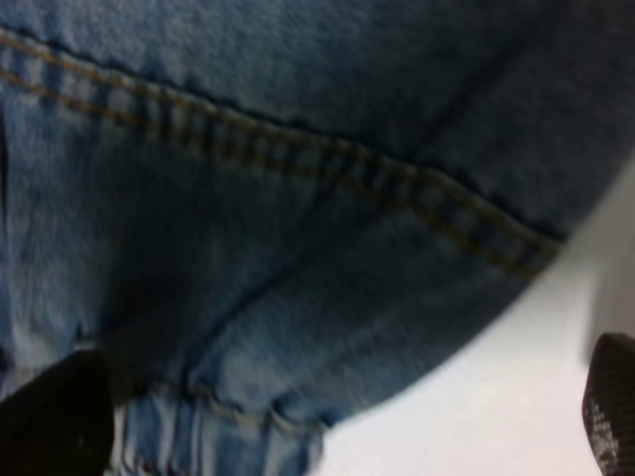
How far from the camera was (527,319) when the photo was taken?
0.405ft

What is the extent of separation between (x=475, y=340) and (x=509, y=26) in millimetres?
62

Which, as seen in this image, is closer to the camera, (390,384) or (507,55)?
(507,55)

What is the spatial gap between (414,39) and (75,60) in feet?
0.205

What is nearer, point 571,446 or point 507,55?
point 507,55

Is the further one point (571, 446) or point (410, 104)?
point (571, 446)

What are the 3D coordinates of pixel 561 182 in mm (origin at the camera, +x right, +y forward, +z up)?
(44, 112, 10)

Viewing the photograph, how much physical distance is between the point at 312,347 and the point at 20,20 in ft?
0.276

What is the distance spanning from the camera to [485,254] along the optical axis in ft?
0.383

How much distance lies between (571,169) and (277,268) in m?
0.059

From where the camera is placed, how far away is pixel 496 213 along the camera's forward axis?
11.4 centimetres

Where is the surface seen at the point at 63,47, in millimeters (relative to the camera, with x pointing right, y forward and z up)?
(-48, 114, 35)

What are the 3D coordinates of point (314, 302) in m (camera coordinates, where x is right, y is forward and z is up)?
(-0.001, 0.123, -0.014)

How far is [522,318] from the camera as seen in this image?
123mm

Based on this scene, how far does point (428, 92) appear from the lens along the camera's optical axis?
109 millimetres

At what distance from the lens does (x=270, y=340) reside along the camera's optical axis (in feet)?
0.415

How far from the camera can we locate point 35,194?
123mm

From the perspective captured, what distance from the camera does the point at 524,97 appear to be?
107 millimetres

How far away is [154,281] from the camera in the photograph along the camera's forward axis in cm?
12.8
